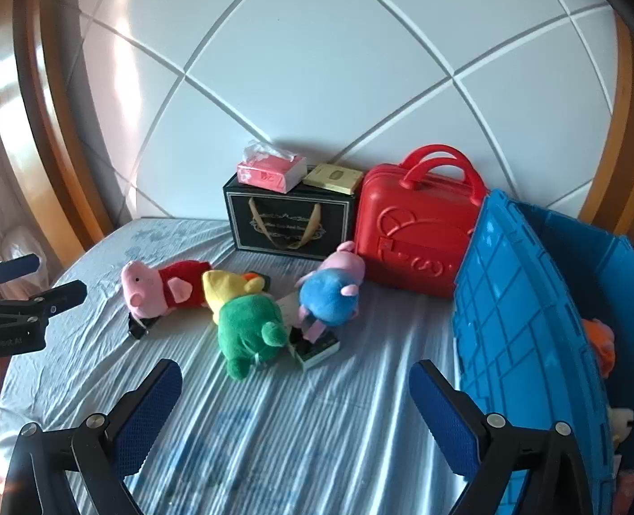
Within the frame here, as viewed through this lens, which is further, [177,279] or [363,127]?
[363,127]

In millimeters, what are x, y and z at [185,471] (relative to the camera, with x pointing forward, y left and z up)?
(299, 201, -332)

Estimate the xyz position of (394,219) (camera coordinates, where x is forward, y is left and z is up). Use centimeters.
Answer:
(47.4, -13.6, 6.8)

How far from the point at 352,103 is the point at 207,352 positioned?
1.927ft

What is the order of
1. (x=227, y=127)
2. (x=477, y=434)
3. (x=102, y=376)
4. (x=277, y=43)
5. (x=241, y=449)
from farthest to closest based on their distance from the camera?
(x=227, y=127) > (x=277, y=43) > (x=102, y=376) > (x=241, y=449) > (x=477, y=434)

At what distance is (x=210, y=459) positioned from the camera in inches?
12.74

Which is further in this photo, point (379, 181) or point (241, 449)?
point (379, 181)

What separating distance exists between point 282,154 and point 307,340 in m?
0.36

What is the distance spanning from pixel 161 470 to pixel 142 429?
0.41m

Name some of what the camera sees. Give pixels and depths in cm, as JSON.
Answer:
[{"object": "blue crate", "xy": [521, 333], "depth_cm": 22.6}, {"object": "small dark box", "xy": [317, 349], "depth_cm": 44.6}]

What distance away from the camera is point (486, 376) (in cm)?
27.6

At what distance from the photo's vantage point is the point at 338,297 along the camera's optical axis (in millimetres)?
424

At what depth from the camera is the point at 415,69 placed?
1.474ft

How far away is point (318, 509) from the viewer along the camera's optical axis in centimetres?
27.4

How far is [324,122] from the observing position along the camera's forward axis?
0.57 metres

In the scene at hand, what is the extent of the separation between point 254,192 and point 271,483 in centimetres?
53.6

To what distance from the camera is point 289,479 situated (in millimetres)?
310

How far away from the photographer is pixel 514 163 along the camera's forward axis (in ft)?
1.71
